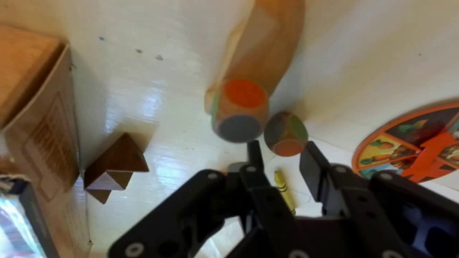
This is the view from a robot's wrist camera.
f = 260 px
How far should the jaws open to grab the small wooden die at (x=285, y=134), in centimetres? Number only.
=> 2.5
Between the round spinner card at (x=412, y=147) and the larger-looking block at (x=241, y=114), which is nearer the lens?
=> larger-looking block
